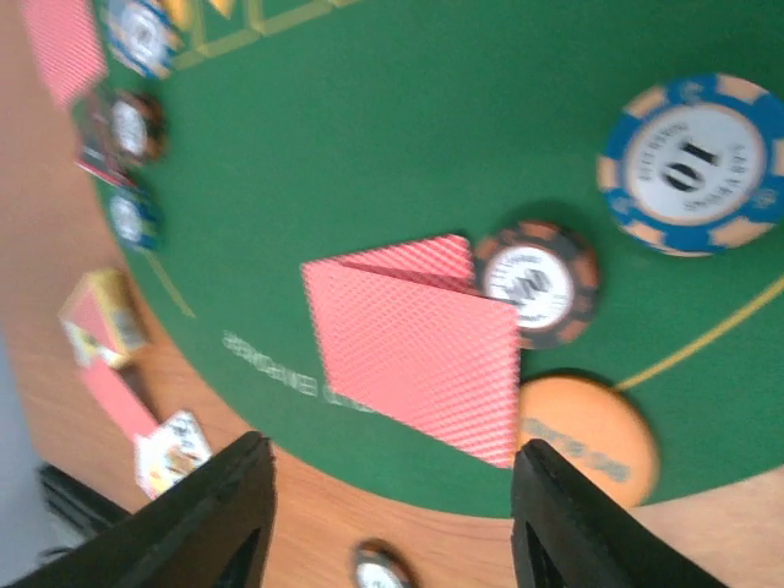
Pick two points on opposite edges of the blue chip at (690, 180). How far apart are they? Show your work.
Real size ≈ 4.2 cm
Edge pixels: (690, 79), (690, 255)
Apparent size = 255 − 79 = 176 px
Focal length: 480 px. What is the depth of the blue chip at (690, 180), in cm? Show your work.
Distance from the camera = focal length × real size / apparent size = 480 × 4.2 / 176 = 11.5 cm
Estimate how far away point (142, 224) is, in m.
0.290
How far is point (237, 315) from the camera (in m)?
0.268
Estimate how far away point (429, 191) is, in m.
0.174
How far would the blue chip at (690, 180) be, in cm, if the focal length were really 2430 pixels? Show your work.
Distance from the camera = focal length × real size / apparent size = 2430 × 4.2 / 176 = 58.0 cm
